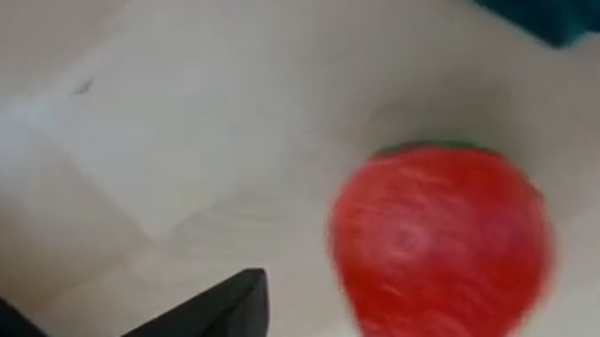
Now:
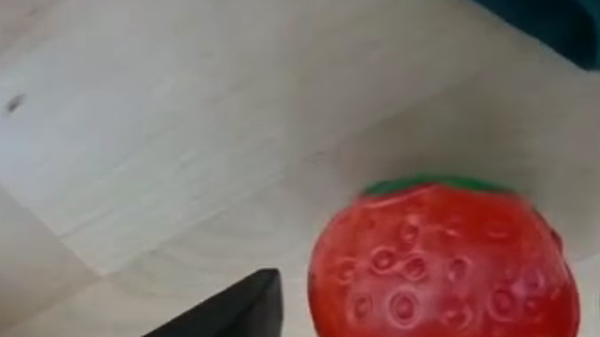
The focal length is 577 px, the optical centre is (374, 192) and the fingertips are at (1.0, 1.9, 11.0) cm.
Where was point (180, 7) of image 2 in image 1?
[222, 8]
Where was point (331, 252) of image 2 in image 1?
[348, 202]
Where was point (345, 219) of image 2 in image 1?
[359, 174]
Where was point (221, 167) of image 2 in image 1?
[252, 140]
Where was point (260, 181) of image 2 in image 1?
[285, 151]
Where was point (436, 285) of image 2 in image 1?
[432, 229]
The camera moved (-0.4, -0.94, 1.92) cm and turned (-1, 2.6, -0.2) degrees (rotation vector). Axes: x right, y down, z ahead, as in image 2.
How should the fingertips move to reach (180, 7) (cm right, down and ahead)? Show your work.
Match in image 1: (222, 8)
Lens distortion: small
Corrected for the turn = (222, 8) rotated by (1, -2.6, 0.2) degrees = (193, -6)
Shift in x = 193 - 180 = 13 px
Pixels from centre = 193 - 374 = -181 px
Depth = (focal length · move right - pixels from centre · move ahead) / shift = (577 · (-0.4) - (-181) · 1.92) / 13 = (-230.8 - (-347.52)) / 13 = 116.72 / 13 = 9.0 cm
Right of the camera = (x - centre x) · depth / focal length = (180 - 374) · 9.0 / 577 = -3.0 cm
Down from the camera = (y - centre y) · depth / focal length = (7 - 192) · 9.0 / 577 = -2.9 cm
From the fingertips = (right, down, depth) - fingertips = (-3.0, -2.9, 9.0) - (1.0, 1.9, 11.0) = (-4.0, -4.8, -2.0) cm
Between the fingers? no
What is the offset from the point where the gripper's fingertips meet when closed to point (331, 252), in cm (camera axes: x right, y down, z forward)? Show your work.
Match in image 1: (348, 202)
Lens distortion: small
Corrected for the turn = (348, 202) rotated by (1, -2.6, 0.2) degrees = (322, 192)
Shift in y = 192 - 252 = -60 px
Pixels from centre = 192 - 192 = 0 px
Depth = (focal length · move down - pixels from centre · move ahead) / shift = (577 · (-0.94) - 0 · 1.92) / (-60) = (-542.38 - 0) / (-60) = -542.38 / (-60) = 9.0 cm
Right of the camera = (x - centre x) · depth / focal length = (331 - 374) · 9.0 / 577 = -0.7 cm
Down from the camera = (y - centre y) · depth / focal length = (252 - 192) · 9.0 / 577 = 0.9 cm
From the fingertips = (right, down, depth) - fingertips = (-0.7, 0.9, 9.0) - (1.0, 1.9, 11.0) = (-1.7, -1.0, -2.0) cm
Between the fingers? maybe
